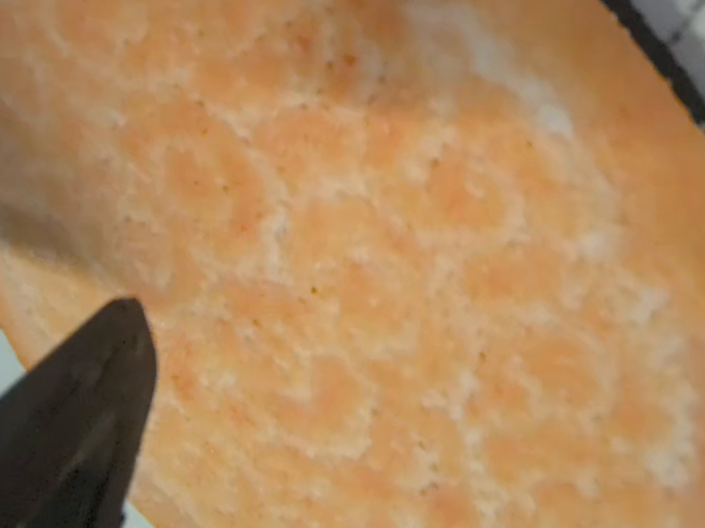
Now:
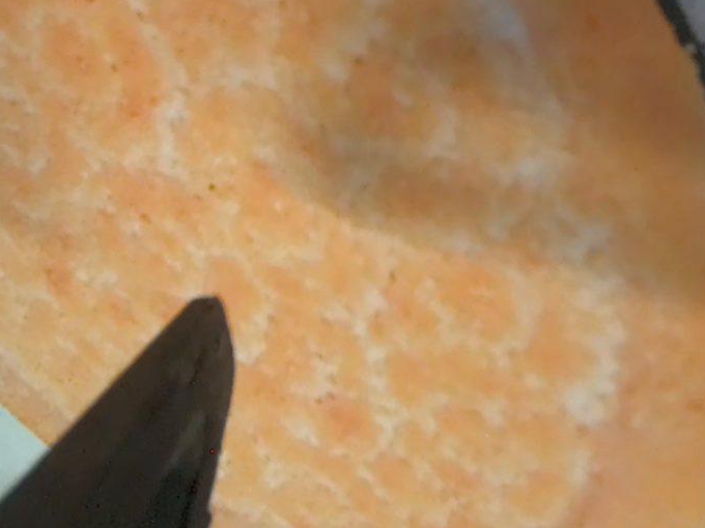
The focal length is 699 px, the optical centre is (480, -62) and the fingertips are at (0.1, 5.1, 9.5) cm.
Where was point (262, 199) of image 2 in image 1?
[359, 297]
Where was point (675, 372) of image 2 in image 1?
out of view
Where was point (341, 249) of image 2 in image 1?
[433, 336]
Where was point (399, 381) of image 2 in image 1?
[497, 462]
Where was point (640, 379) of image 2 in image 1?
out of view
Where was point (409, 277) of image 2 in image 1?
[497, 356]
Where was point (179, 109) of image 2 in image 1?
[282, 220]
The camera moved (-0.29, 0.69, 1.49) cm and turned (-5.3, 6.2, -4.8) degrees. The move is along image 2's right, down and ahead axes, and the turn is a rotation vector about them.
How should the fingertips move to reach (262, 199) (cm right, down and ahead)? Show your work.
Match in image 1: (359, 297)
Lens distortion: small, but non-square pixels can throw off triangulation
Depth by eye ~ 11.2 cm
Right of the camera ~ -3.5 cm
Down from the camera ~ 3.9 cm
From the fingertips = (right, down, depth) - fingertips = (-3.5, 3.9, 11.2) - (0.1, 5.1, 9.5) = (-3.6, -1.2, 1.7) cm
Is that point where the fingertips would close? no
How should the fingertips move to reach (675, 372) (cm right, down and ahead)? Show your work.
Match in image 1: out of view, so can't triangulate
Depth by eye ~ 9.6 cm
Right of the camera ~ 2.7 cm
Down from the camera ~ 5.6 cm
From the fingertips = (right, down, depth) - fingertips = (2.7, 5.6, 9.6) - (0.1, 5.1, 9.5) = (2.6, 0.5, 0.1) cm
Is that point where the fingertips would close? maybe
